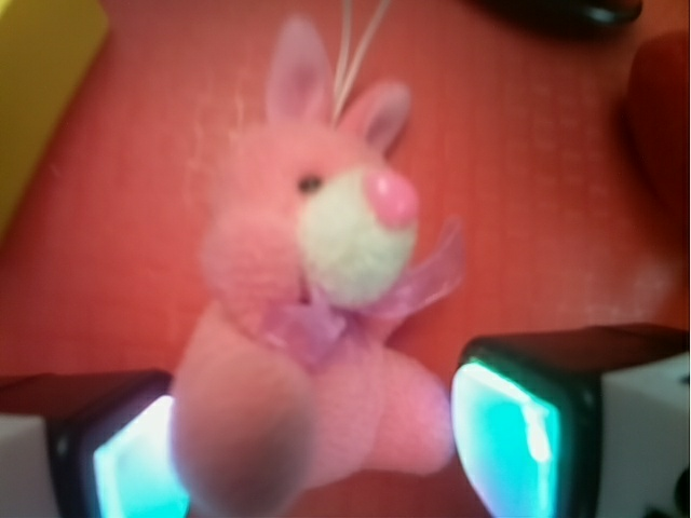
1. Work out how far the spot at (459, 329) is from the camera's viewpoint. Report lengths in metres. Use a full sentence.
The depth of the spot at (459, 329) is 0.079 meters.
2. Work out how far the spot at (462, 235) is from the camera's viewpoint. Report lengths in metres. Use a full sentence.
Measured from the camera, the spot at (462, 235) is 0.080 meters away.
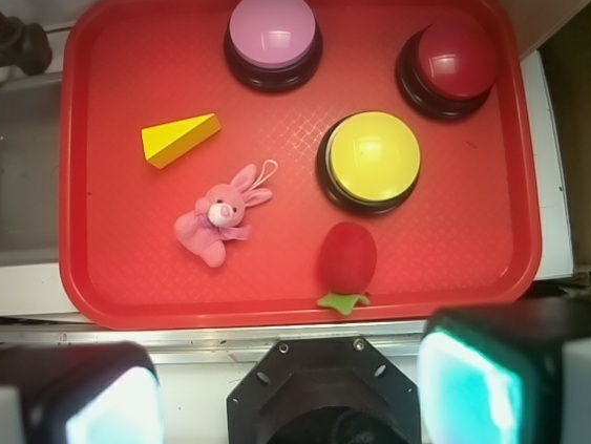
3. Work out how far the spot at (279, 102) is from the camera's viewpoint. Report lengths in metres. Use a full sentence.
The depth of the spot at (279, 102) is 0.309 meters.
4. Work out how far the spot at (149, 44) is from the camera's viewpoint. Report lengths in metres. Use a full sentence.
Measured from the camera, the spot at (149, 44) is 0.315 meters away.
